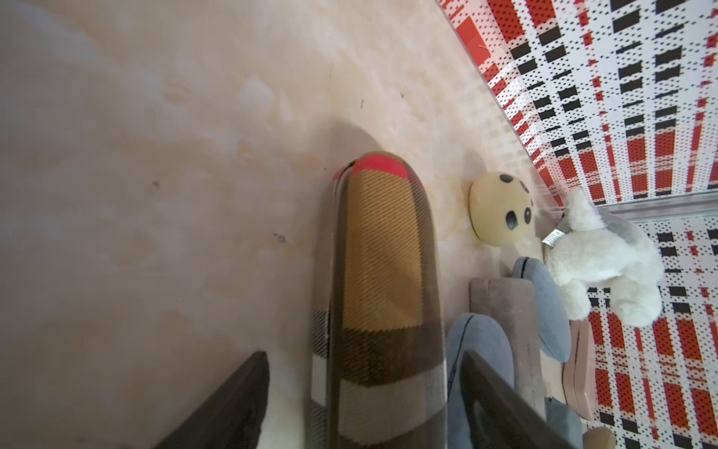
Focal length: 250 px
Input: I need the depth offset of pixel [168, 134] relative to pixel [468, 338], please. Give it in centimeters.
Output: -6.5 cm.
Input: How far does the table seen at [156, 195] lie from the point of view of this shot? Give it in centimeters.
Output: 8.2 cm.
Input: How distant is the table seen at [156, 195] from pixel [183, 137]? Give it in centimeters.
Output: 2.1 cm.
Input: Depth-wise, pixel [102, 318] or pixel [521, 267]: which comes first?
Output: Pixel [102, 318].
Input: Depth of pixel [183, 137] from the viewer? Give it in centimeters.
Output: 8.9 cm.
